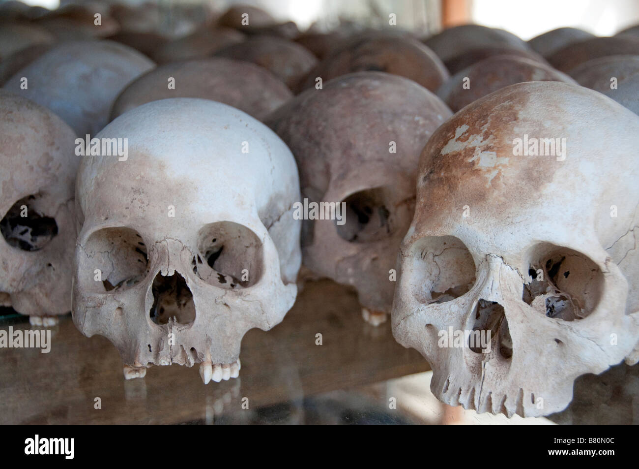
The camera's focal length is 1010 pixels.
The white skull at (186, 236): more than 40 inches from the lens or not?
no
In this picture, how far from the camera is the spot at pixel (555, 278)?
about 23.4 inches
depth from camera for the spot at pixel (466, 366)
about 21.9 inches
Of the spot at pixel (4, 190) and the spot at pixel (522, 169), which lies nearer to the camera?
the spot at pixel (522, 169)
